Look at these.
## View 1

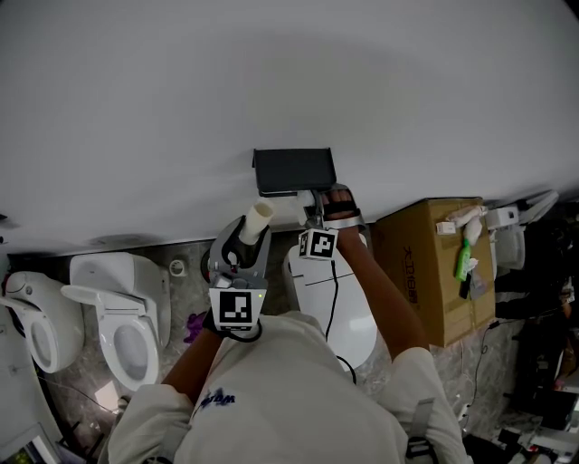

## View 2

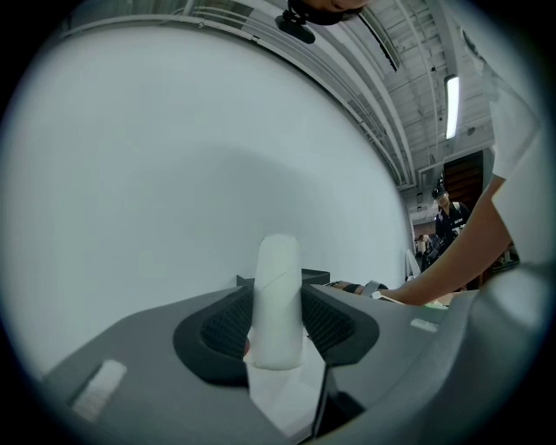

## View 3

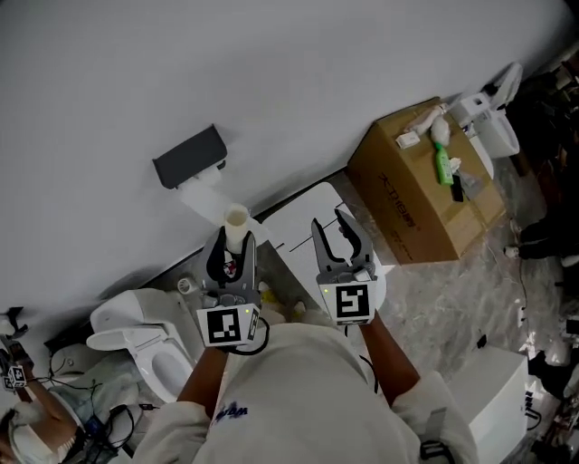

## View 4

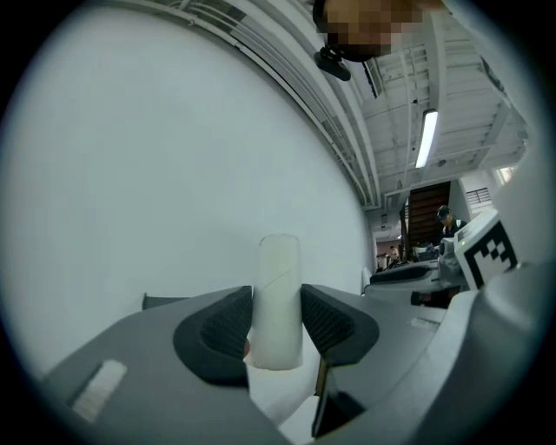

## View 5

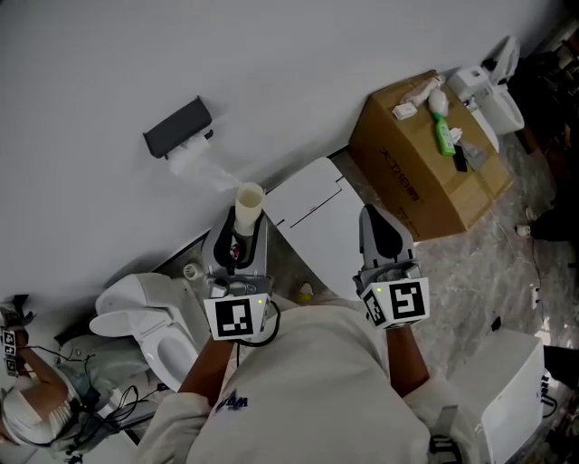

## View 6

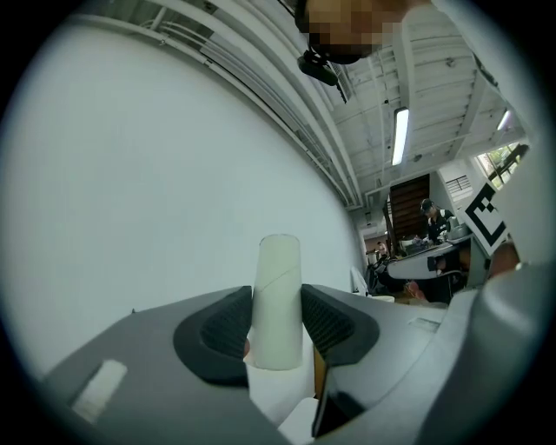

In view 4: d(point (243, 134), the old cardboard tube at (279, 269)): 55 cm
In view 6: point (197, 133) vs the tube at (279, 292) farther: Point (197, 133)
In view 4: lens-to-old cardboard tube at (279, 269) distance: 10 cm
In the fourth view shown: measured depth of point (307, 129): 103 cm
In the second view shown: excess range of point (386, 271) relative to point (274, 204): 52 cm
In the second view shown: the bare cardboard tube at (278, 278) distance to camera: 10 cm
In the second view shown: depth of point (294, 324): 8 cm
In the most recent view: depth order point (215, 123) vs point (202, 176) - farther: Point (215, 123)
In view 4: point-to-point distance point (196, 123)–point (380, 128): 221 cm
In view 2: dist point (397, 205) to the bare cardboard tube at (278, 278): 272 cm
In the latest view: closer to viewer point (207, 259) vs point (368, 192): Point (207, 259)
